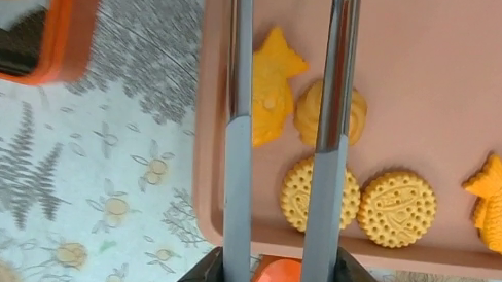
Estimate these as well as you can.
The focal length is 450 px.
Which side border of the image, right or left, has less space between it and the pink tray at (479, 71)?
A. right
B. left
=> A
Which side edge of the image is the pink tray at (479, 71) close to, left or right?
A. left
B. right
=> B
